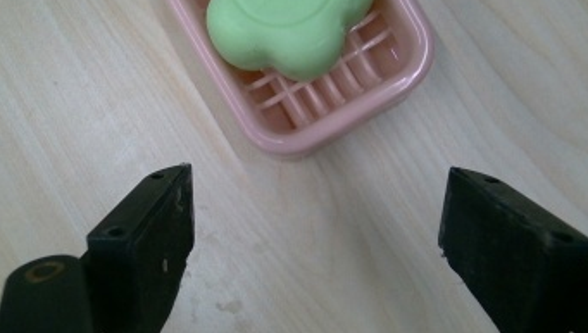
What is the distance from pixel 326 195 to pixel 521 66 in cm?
10.7

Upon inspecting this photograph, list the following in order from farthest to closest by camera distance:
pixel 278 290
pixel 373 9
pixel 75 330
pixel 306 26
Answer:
pixel 278 290
pixel 373 9
pixel 306 26
pixel 75 330

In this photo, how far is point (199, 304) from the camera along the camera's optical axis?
0.596ft

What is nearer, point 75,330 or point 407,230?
point 75,330

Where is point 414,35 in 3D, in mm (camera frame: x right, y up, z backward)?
(47, 51, -146)

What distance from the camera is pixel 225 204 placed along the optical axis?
0.594ft

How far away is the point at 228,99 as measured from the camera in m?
0.148

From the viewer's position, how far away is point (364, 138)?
17.7cm

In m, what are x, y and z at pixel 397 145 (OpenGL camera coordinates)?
(0.048, 0.010, -0.177)

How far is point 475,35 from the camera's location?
175 mm

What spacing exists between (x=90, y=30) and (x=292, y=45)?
0.120 metres

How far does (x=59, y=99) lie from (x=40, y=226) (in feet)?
0.217

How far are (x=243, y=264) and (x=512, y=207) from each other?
0.435ft

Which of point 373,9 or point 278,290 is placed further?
point 278,290

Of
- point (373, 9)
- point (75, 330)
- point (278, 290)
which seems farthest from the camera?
point (278, 290)

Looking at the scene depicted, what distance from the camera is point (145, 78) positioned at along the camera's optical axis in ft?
0.602

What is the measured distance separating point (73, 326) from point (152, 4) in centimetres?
17.6

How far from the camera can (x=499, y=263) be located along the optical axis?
75mm

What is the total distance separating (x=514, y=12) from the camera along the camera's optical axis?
17.4cm

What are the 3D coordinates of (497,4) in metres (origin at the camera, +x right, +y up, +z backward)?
(0.094, 0.075, -0.174)

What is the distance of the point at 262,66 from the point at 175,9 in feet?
0.150

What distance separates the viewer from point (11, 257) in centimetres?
18.7

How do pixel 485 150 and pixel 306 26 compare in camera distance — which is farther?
pixel 485 150
